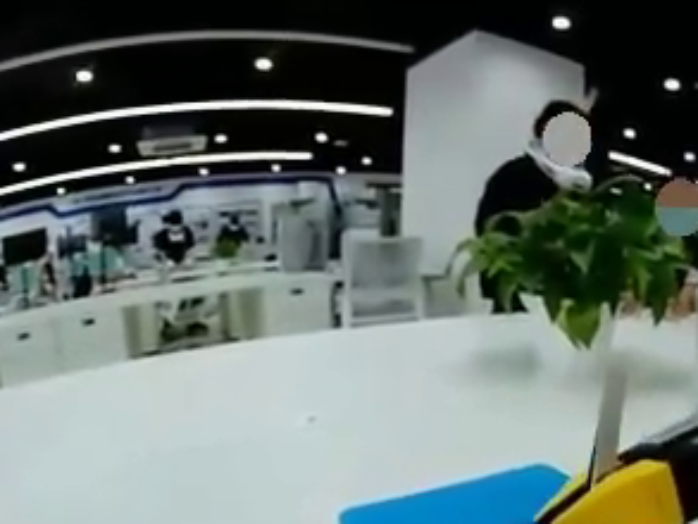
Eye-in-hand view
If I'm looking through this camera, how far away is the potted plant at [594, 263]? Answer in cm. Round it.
around 68 cm
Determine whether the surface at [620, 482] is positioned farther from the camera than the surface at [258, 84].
nope
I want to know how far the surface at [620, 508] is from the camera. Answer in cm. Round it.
around 14 cm
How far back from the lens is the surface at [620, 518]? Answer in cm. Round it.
around 14 cm
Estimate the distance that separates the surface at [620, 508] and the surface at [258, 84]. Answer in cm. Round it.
around 518 cm
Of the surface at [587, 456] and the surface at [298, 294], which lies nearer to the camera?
the surface at [587, 456]
